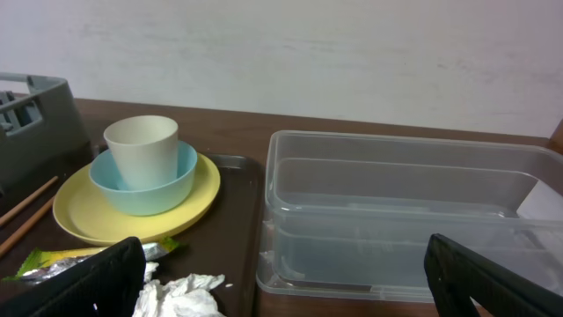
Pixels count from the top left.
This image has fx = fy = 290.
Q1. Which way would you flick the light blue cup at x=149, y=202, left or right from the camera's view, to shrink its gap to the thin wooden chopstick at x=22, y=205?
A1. Left

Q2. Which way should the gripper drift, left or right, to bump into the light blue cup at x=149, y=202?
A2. Left

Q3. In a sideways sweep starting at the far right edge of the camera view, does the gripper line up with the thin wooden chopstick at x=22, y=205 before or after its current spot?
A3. After

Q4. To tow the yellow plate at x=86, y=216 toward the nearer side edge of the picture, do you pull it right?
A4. No

